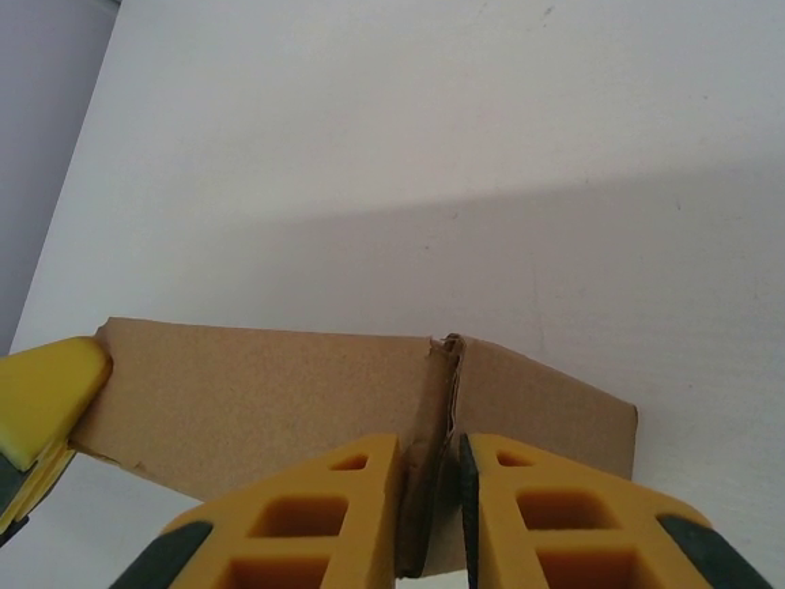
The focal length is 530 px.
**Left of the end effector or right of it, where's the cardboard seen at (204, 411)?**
Pretty sure it's left.

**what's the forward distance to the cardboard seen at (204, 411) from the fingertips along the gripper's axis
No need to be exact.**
Still 3 cm.

